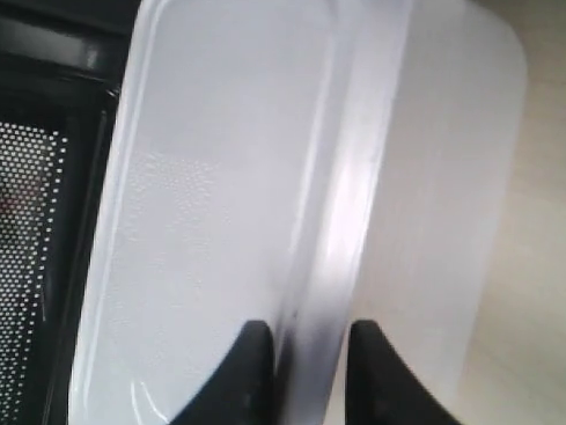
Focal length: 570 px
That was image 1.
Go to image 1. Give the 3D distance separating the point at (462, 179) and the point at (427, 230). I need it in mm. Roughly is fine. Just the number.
14

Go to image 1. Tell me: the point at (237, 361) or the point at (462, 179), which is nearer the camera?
point at (237, 361)

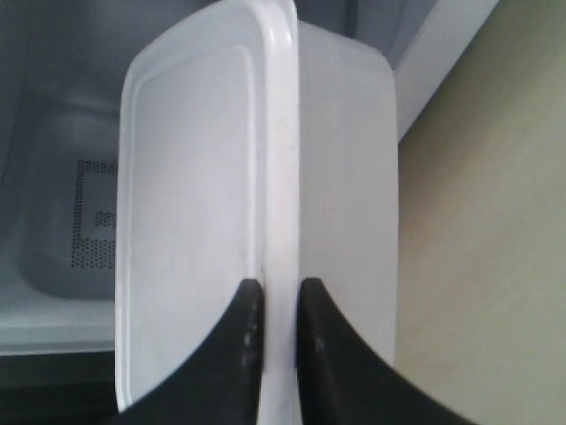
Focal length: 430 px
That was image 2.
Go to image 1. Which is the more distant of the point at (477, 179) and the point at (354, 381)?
point at (477, 179)

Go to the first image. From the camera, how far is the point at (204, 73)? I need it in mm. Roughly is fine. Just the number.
163

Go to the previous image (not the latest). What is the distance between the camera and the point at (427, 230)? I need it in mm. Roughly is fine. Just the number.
122

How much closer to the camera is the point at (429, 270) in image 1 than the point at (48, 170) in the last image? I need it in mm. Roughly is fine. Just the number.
266

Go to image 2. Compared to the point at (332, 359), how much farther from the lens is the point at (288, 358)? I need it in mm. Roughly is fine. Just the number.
31

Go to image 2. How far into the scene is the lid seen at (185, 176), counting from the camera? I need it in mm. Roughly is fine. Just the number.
166

